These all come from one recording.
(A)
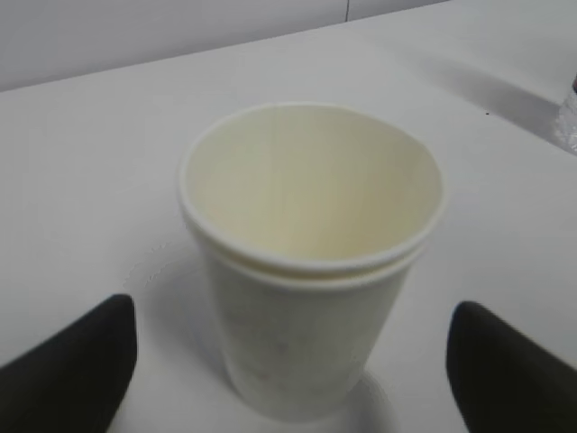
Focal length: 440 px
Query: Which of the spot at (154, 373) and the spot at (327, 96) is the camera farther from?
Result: The spot at (327, 96)
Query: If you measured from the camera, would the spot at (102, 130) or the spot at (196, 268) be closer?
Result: The spot at (196, 268)
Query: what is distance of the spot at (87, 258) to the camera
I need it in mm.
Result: 195 millimetres
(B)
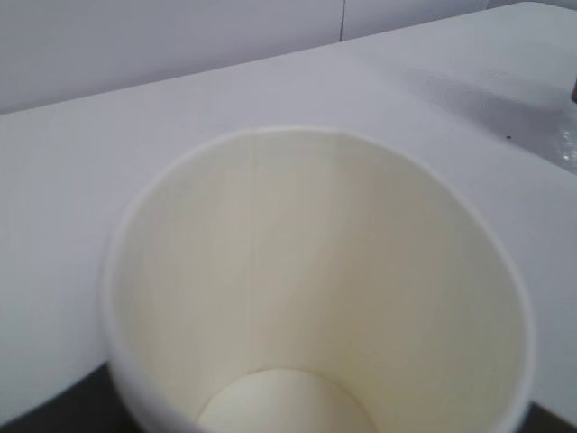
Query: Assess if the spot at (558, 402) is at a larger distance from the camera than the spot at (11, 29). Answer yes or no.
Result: No
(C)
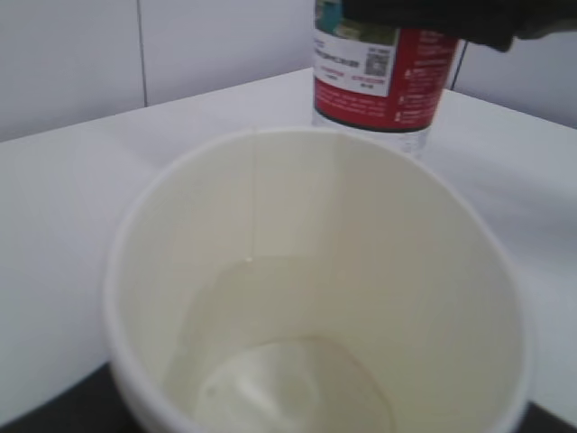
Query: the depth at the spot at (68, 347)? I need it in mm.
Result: 194 millimetres
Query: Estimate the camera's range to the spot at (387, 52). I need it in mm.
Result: 201 millimetres
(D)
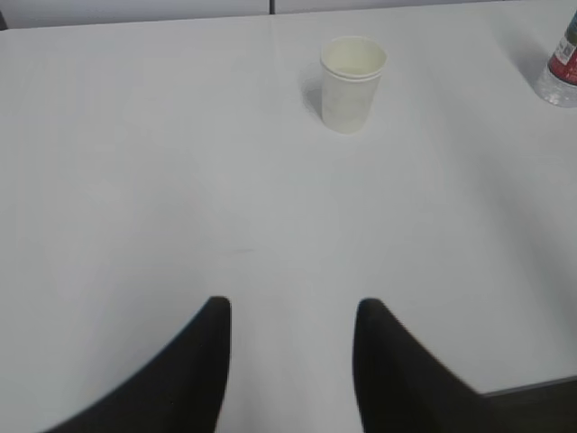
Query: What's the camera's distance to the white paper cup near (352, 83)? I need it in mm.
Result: 446 millimetres
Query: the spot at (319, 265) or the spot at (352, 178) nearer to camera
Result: The spot at (319, 265)
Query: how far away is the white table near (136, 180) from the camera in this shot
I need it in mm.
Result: 456 millimetres
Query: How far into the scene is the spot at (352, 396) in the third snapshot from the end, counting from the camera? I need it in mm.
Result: 143 millimetres
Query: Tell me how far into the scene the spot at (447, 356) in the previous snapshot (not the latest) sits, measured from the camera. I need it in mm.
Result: 90 millimetres
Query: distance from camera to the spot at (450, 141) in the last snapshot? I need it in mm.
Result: 504 millimetres
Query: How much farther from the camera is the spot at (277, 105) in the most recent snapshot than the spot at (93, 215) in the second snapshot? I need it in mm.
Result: 335 millimetres
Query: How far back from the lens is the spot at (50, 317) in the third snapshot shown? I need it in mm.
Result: 206 millimetres
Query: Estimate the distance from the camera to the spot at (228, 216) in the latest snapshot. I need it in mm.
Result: 429 millimetres
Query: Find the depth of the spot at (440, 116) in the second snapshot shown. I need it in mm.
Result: 311 millimetres
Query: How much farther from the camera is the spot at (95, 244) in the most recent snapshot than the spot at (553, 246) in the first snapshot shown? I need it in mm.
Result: 188 millimetres
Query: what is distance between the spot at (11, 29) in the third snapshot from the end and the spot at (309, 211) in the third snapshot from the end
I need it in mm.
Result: 258 millimetres
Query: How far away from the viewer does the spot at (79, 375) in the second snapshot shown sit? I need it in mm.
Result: 138 millimetres
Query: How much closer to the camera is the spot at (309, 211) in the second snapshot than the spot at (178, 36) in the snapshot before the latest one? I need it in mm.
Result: 337 millimetres
